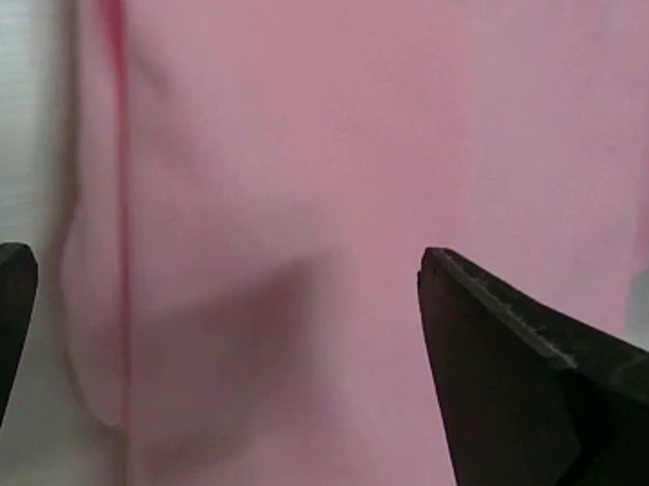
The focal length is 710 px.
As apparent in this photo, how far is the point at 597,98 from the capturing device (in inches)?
10.64

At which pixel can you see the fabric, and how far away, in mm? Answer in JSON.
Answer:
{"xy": [226, 284], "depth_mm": 177}

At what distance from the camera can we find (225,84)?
162 millimetres

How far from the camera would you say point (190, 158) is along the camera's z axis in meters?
0.162

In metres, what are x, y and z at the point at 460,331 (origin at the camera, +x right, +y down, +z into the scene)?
(0.023, 0.015, 0.125)

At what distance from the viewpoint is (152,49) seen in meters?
0.149

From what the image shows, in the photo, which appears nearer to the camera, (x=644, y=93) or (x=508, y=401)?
(x=508, y=401)

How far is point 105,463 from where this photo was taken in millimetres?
191

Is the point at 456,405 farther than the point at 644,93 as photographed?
No

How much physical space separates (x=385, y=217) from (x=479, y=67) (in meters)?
0.058

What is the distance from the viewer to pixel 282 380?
0.647 feet

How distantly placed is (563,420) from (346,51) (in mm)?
124

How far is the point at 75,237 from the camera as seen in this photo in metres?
0.163

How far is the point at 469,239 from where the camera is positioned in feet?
0.791

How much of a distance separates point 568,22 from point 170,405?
18.4cm

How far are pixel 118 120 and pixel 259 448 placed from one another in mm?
99

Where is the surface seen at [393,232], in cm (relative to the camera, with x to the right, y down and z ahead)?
(2.0, -0.3, 21.4)
